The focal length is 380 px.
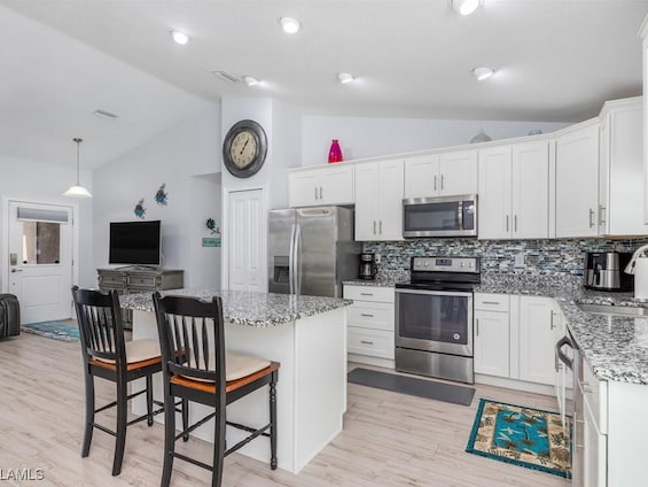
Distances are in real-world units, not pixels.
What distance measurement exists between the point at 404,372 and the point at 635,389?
2.78m

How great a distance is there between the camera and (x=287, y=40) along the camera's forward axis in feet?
9.92

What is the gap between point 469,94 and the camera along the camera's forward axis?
344cm

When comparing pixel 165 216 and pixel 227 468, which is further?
pixel 165 216

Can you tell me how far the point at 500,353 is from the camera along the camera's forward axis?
3.27m

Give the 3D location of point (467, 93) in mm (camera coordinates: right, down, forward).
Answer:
(1304, -1360, 3428)

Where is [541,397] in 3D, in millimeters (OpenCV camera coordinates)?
(1775, 1256, 3061)

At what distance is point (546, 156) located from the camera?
10.9 feet

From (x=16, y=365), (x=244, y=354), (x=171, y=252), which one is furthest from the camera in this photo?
(x=171, y=252)

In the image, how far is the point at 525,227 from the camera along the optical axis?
11.2ft

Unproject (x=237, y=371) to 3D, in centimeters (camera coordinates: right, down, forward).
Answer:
(-42, 63, 188)

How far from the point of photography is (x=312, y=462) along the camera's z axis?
219 centimetres

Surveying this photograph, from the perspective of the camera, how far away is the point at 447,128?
4.18m

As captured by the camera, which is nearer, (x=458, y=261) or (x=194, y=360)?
(x=194, y=360)

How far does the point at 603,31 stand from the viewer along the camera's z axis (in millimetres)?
2221

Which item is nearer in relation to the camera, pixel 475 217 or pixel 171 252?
pixel 475 217

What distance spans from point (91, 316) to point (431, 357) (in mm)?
2775

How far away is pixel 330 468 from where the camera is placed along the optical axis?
7.00ft

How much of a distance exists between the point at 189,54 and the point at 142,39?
0.41 metres

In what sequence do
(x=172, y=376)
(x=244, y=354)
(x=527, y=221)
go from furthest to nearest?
(x=527, y=221)
(x=244, y=354)
(x=172, y=376)

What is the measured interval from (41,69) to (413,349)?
4.81 m

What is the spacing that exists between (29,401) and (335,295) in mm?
2734

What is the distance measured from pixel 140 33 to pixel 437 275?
3600mm
